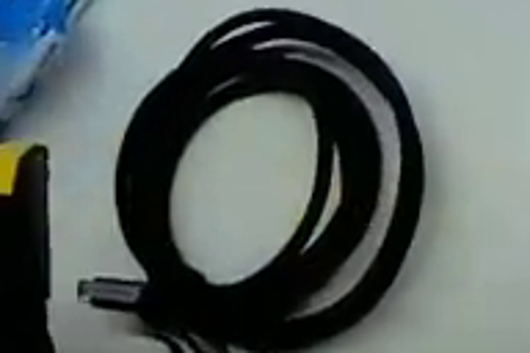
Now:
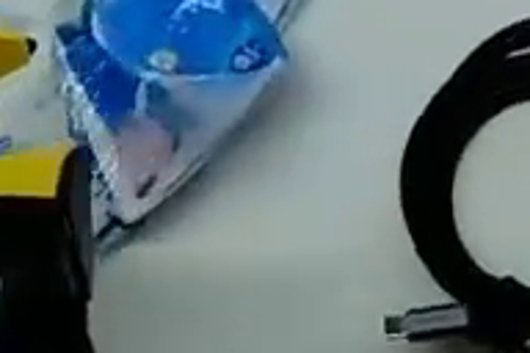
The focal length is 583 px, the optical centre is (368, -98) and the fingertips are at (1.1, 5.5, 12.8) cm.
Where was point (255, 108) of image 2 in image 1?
[40, 76]
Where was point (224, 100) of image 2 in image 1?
[9, 65]
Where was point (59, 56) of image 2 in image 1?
out of view
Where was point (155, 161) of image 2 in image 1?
out of view
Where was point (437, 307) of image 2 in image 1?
[121, 281]
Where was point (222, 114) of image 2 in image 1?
[8, 78]
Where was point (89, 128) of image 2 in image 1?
out of view
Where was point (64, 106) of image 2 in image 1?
out of view
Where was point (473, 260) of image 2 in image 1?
[179, 253]
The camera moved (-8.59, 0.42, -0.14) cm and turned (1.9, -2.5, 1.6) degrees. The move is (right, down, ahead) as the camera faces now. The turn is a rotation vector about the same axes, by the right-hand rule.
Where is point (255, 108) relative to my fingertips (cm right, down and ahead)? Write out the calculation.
Same point in image 1: (40, 76)
Lens distortion: too large to triangulate
Estimated depth ~ 23.5 cm
Right of the camera ~ -4.8 cm
Down from the camera ~ 8.8 cm
Offset = (right, down, depth) - fingertips = (-4.8, 8.8, 23.5) - (1.1, 5.5, 12.8) = (-5.9, 3.3, 10.7) cm
If I closed now, would that point be between the fingertips? no
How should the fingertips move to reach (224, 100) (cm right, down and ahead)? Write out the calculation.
Same point in image 1: (9, 65)
Lens distortion: too large to triangulate
Estimated depth ~ 20.9 cm
Right of the camera ~ -5.5 cm
Down from the camera ~ 7.6 cm
Offset = (right, down, depth) - fingertips = (-5.5, 7.6, 20.9) - (1.1, 5.5, 12.8) = (-6.6, 2.1, 8.1) cm
If I closed now, would that point be between the fingertips? no
